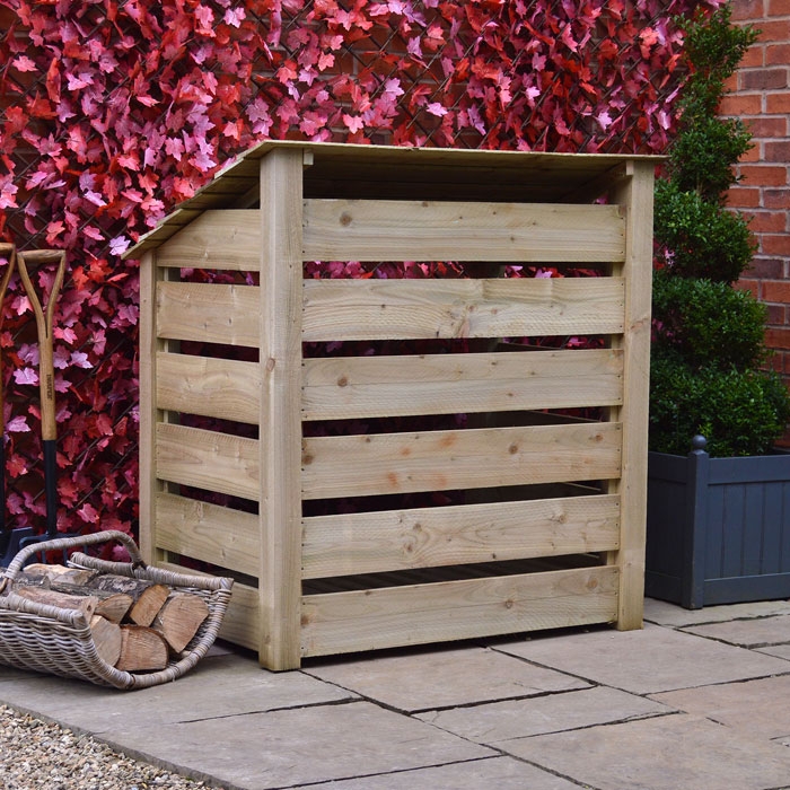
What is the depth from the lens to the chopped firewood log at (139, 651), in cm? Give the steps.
Edge pixels: (117, 661), (168, 661)
Real size across the view: about 12.8 cm
Size in pixels = 168 - 117 = 51 px
Focal length: about 2310 px
Distance = focal length * real size / size in pixels = 2310 * 12.8 / 51 = 579.8 cm
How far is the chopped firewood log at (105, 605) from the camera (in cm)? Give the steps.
Edge pixels: (53, 582), (126, 618)
Real size across the view: about 20.7 cm
Size in pixels = sqrt((126 - 53)^2 + (618 - 582)^2) = 81 px
Distance = focal length * real size / size in pixels = 2310 * 20.7 / 81 = 590.3 cm
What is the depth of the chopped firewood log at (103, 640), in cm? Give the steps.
Edge pixels: (105, 618), (105, 664)
Real size across the view: about 11.1 cm
Size in pixels = 664 - 618 = 46 px
Distance = focal length * real size / size in pixels = 2310 * 11.1 / 46 = 557.4 cm
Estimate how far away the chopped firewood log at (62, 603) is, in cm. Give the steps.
Edge pixels: (19, 589), (93, 615)
Real size across the view: about 19.2 cm
Size in pixels = sqrt((93 - 19)^2 + (615 - 589)^2) = 78 px
Distance = focal length * real size / size in pixels = 2310 * 19.2 / 78 = 568.6 cm
